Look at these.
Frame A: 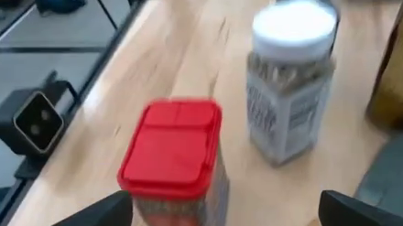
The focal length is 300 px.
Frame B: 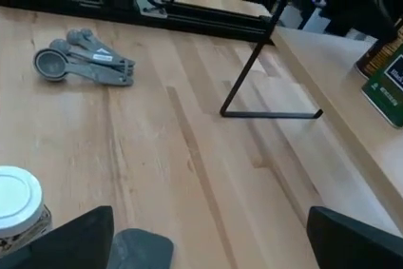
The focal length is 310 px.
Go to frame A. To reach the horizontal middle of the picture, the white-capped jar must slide left.
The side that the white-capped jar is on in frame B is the left.
